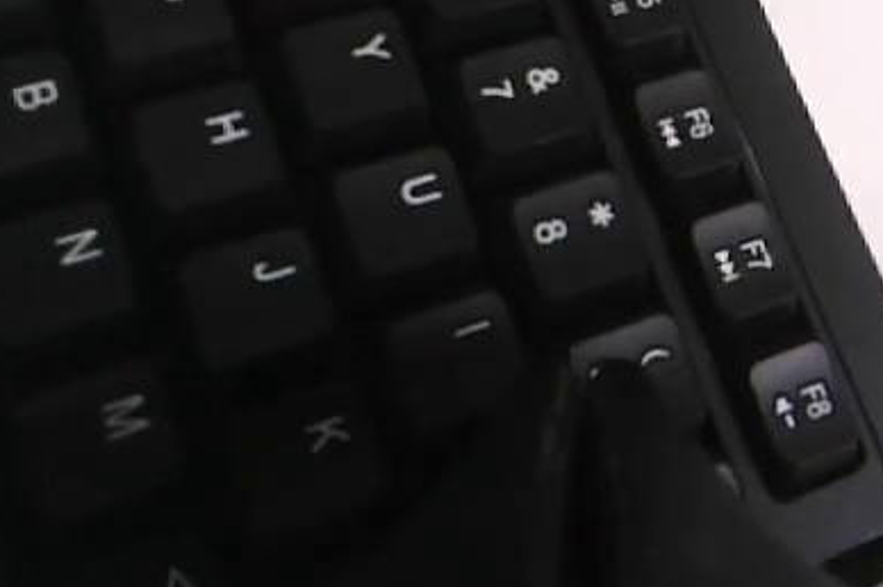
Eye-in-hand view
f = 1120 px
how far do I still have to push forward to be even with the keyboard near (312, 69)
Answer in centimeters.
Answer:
The gripper's remaining advance to be level with the keyboard near (312, 69) is 3.3 cm.
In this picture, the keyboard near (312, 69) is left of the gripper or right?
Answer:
The side of the gripper that the keyboard near (312, 69) is on is the left.
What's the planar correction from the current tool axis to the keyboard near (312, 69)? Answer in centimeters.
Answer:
To line the gripper up with the keyboard near (312, 69) in its own frame, it should move 3.2 cm left and 3.9 cm up.
